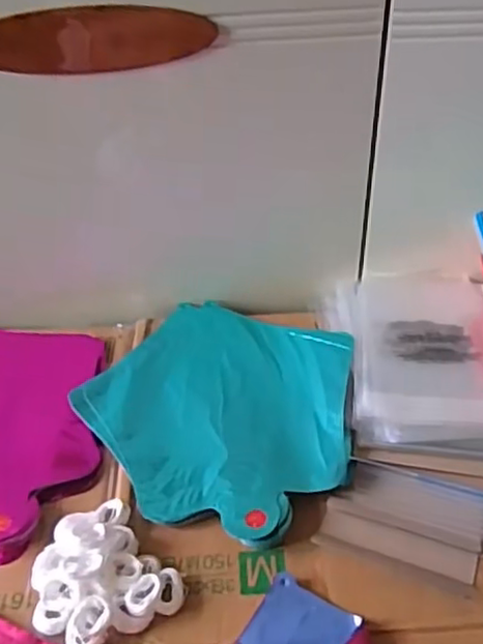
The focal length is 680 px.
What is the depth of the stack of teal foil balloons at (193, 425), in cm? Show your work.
Endpoints: (69, 404), (350, 404)
Physical size: about 24.3 cm
Size in pixels = 350 - 69 = 281 px
Depth = focal length * physical size / size in pixels = 680 * 24.3 / 281 = 58.8 cm
